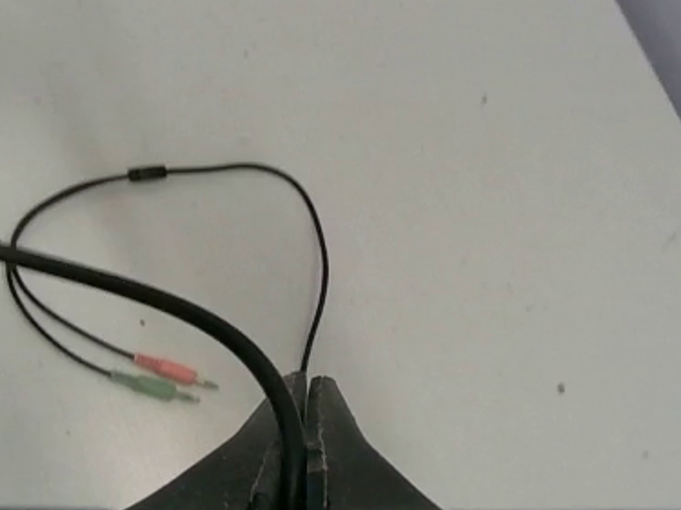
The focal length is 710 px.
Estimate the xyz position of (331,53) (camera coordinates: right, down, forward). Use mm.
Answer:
(-6, -132, 482)

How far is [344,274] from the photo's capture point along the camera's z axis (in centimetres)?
42.9

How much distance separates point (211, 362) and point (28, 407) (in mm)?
95

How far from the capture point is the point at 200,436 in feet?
1.21

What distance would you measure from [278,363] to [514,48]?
0.30m

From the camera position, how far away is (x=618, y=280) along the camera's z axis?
49.4 cm

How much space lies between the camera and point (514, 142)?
1.664ft

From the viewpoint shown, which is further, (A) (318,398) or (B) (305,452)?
(A) (318,398)

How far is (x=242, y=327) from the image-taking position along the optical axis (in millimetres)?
398

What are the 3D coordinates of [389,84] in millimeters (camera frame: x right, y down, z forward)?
(33, -114, 489)

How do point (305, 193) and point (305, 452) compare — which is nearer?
point (305, 452)

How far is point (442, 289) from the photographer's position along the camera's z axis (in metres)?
0.45

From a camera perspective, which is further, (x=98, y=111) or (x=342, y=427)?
(x=98, y=111)

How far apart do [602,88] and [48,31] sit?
1.286 feet

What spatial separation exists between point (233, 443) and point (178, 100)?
1.183ft

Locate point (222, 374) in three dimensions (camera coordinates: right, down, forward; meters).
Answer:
(-0.064, 0.066, 0.384)

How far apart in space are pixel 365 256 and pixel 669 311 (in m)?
0.23

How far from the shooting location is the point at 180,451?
0.36m

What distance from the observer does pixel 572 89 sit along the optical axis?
543 mm

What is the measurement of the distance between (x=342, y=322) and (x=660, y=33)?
1.208 feet

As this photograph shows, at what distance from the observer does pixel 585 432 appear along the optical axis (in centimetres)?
44.4

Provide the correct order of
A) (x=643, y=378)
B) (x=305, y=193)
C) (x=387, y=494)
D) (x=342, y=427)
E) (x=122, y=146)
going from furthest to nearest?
(x=643, y=378) → (x=305, y=193) → (x=122, y=146) → (x=342, y=427) → (x=387, y=494)

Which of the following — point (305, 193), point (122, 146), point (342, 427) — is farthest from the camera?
point (305, 193)
